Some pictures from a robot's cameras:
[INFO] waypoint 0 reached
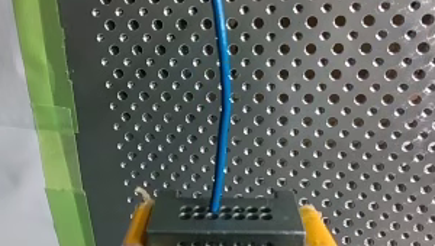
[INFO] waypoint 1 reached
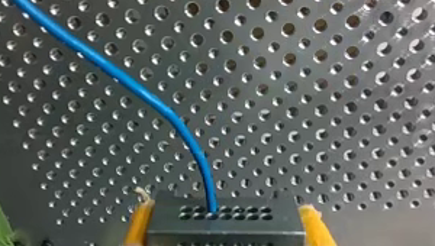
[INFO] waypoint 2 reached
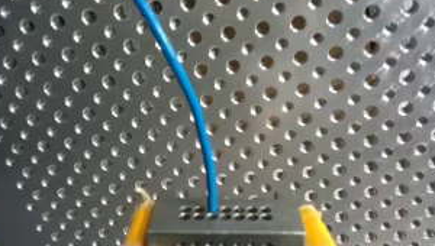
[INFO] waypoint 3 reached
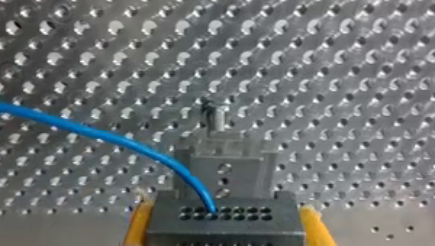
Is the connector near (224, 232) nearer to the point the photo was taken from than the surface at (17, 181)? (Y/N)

Y

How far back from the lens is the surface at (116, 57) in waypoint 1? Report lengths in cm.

30.8

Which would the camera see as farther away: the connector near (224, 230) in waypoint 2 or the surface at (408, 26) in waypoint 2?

surface at (408, 26) in waypoint 2

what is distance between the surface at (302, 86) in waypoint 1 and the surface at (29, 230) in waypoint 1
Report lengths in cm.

27.8

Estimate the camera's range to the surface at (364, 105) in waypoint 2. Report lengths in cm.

27.0

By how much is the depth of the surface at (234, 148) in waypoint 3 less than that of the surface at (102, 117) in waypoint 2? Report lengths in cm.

10.7

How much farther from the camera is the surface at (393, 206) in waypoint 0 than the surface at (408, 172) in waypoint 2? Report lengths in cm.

9.4

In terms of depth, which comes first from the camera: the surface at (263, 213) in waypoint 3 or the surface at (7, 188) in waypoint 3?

surface at (263, 213) in waypoint 3

